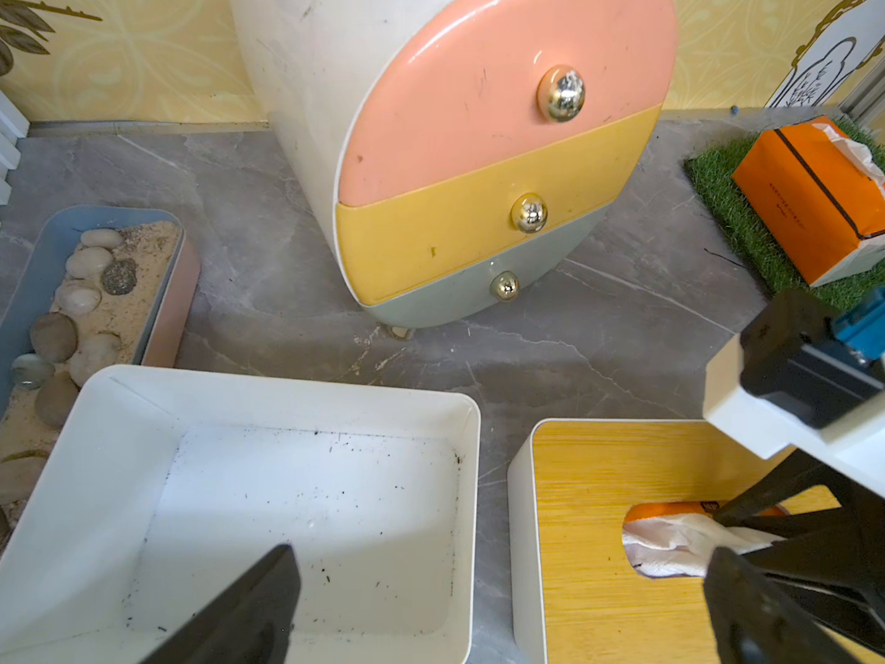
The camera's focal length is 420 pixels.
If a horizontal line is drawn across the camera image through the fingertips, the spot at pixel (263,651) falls below it.
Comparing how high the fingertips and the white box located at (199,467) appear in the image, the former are lower.
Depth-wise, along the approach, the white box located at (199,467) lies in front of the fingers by 158 millimetres.
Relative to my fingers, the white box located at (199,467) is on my left.
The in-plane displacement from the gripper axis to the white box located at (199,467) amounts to 207 millimetres left and 122 millimetres down.
